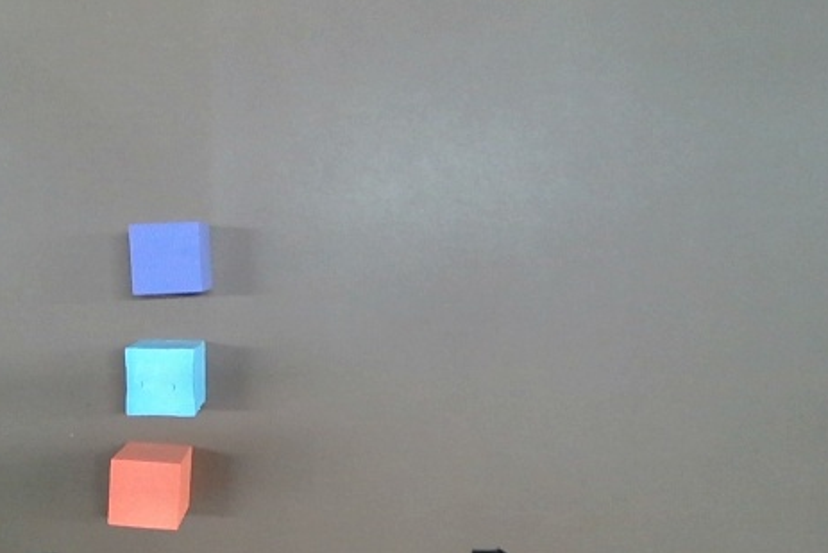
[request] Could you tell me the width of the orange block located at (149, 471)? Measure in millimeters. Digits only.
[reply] 68
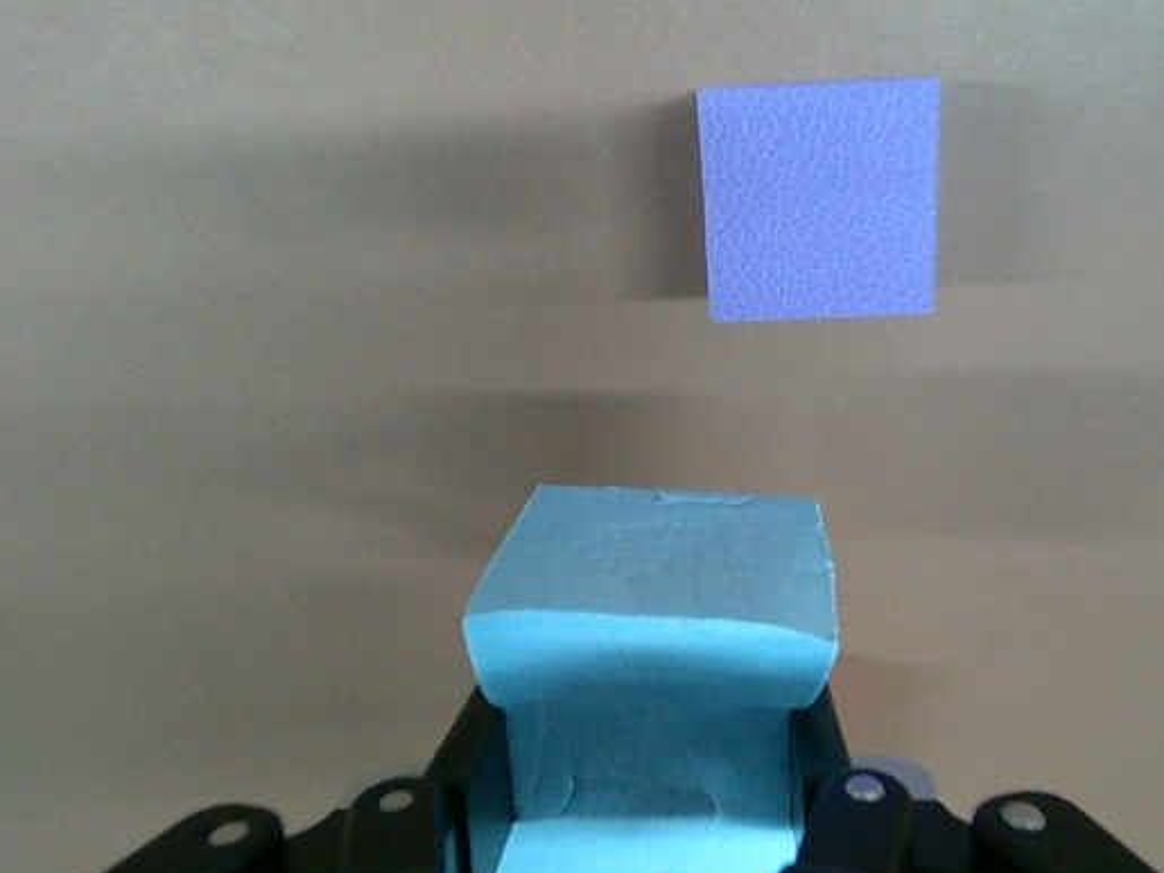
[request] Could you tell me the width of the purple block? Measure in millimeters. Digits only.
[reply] 56
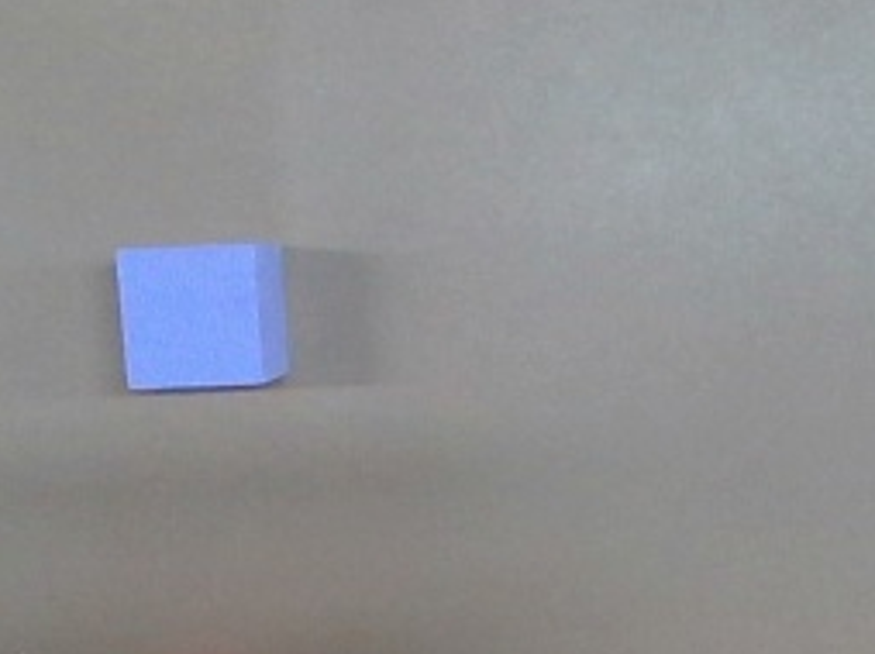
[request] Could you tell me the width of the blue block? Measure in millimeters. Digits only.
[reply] 69
